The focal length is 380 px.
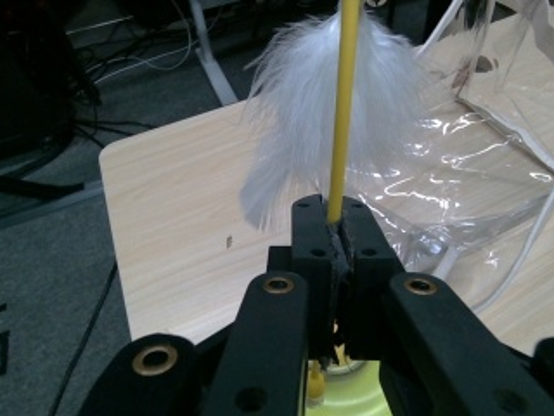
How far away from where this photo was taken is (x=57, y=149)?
148.6cm

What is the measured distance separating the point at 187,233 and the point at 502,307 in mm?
312

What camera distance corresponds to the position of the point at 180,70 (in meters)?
1.810

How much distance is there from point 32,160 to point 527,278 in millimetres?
1638

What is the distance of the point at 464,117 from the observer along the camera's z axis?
1.548ft

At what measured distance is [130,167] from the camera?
476 mm

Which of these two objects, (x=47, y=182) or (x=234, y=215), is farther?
(x=47, y=182)

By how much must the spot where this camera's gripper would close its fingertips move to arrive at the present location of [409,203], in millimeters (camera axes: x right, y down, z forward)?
(128, -12, 287)

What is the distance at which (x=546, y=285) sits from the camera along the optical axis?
1.082 ft

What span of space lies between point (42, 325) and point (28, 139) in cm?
75.0

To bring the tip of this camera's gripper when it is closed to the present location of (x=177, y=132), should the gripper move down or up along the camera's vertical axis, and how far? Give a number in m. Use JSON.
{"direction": "up", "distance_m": 0.109}

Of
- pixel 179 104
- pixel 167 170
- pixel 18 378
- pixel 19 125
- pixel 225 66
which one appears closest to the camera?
pixel 167 170

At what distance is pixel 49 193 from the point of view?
4.259 feet

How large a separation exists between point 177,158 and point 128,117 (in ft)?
4.216

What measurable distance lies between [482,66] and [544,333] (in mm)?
403

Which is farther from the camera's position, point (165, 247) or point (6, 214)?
point (6, 214)

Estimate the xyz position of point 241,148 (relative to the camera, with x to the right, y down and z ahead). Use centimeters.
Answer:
(-4.4, -7.6, 48.0)

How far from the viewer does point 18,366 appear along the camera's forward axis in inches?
38.53

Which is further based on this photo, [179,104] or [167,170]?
[179,104]

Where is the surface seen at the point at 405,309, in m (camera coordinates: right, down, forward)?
(0.023, 0.018, 0.066)

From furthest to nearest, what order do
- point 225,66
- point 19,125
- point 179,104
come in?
1. point 225,66
2. point 179,104
3. point 19,125

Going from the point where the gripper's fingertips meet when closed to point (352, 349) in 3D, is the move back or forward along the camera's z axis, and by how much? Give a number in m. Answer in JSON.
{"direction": "back", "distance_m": 0.029}

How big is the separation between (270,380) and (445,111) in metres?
0.506

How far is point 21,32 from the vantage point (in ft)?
4.788

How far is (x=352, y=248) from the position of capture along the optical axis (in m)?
0.086

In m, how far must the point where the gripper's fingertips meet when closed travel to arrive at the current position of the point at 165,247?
0.313

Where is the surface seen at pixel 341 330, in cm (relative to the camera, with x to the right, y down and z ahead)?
(1.5, 2.9, 8.7)
